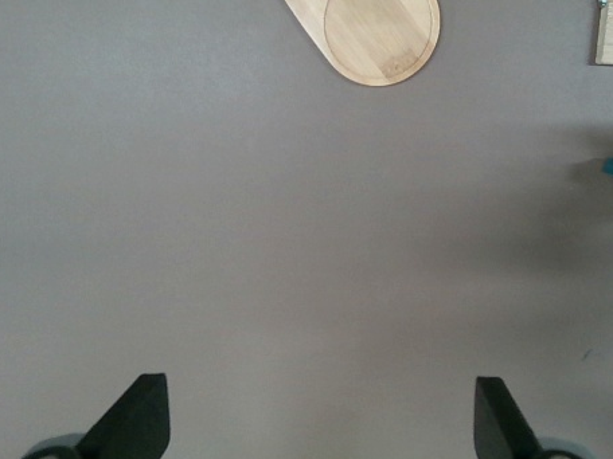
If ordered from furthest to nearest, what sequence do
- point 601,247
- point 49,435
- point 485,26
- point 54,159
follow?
1. point 49,435
2. point 54,159
3. point 601,247
4. point 485,26

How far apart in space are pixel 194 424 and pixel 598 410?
532 millimetres

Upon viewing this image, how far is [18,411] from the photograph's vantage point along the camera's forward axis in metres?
0.73

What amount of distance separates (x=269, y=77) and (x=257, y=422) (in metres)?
0.44

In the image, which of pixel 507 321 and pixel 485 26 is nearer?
pixel 485 26

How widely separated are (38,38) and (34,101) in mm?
72

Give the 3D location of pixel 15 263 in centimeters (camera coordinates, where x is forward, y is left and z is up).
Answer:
(68.4, 36.1, -4.2)

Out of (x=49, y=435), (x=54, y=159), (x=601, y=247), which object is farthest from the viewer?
(x=49, y=435)

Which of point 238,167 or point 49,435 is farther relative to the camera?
point 49,435

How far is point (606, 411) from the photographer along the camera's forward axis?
652 millimetres

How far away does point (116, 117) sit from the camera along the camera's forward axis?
627 millimetres

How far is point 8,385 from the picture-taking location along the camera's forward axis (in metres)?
0.73

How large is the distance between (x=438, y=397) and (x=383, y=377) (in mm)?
77

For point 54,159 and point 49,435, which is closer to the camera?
point 54,159

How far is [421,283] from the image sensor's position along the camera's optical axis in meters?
0.64

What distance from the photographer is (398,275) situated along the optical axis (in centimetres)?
63.7

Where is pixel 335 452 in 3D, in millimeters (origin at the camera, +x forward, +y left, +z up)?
(704, -40, -299)

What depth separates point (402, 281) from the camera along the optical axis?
0.64m

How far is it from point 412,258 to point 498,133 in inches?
7.09

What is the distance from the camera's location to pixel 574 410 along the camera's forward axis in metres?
0.66

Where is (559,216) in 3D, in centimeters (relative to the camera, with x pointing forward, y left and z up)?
(60.0, -30.5, 1.5)

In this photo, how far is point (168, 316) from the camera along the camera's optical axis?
2.233ft

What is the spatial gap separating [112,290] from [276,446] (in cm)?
29.6
